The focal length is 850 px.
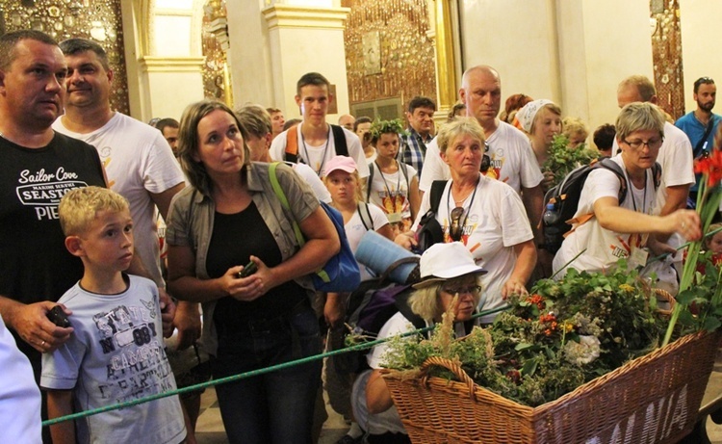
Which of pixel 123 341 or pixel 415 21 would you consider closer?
pixel 123 341

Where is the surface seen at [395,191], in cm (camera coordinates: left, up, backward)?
(-26, 23, -641)

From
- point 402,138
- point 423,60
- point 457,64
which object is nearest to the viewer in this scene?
point 402,138

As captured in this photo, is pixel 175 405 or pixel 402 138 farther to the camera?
pixel 402 138

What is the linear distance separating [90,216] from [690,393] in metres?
2.22

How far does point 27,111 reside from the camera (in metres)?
2.95

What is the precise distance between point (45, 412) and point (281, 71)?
24.0 ft

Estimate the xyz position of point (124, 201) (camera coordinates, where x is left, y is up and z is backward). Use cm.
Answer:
(85, 7, -306)

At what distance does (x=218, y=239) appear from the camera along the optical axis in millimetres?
3279

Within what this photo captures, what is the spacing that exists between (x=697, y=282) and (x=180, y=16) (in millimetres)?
15367

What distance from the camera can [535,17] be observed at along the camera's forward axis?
8.32m

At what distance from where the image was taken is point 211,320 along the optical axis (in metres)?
3.37

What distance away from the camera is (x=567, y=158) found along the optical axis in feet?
17.7

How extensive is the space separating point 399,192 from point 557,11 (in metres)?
3.01

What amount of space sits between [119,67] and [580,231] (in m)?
14.4

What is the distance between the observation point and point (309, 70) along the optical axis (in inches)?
395

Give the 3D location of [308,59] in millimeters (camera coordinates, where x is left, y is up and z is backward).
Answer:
(618, 1916, -10062)

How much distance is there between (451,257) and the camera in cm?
350

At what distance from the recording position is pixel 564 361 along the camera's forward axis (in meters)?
2.79

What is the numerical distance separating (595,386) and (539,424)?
250 millimetres

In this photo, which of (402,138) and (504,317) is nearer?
(504,317)

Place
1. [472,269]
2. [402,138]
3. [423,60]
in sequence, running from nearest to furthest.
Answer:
[472,269] → [402,138] → [423,60]

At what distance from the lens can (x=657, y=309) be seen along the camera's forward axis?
3.25m
